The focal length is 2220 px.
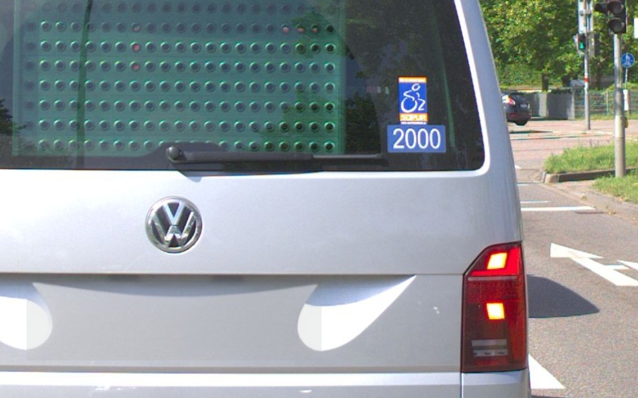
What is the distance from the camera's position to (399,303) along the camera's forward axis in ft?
17.8

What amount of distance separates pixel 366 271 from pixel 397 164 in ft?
0.89

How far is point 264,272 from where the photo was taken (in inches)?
223

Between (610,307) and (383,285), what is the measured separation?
416 inches

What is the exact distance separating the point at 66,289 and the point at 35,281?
0.09 meters

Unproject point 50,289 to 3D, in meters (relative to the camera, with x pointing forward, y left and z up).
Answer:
(5.36, 0.65, -0.22)

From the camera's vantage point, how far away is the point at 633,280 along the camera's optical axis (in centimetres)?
1806

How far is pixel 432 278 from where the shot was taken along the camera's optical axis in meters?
5.42

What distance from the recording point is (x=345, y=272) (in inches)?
224

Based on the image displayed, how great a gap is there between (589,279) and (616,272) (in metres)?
0.83

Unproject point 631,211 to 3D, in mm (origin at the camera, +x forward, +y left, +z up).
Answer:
(27990, -3931, -162)

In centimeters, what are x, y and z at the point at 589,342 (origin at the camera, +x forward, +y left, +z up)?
(1357, -165, -87)

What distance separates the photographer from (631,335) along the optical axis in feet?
45.9

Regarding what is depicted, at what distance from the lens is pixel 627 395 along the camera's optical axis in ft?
37.2

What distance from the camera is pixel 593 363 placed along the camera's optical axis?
1251 cm

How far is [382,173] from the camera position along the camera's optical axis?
5383mm

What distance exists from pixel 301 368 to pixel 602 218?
21637mm

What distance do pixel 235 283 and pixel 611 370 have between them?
23.2 ft
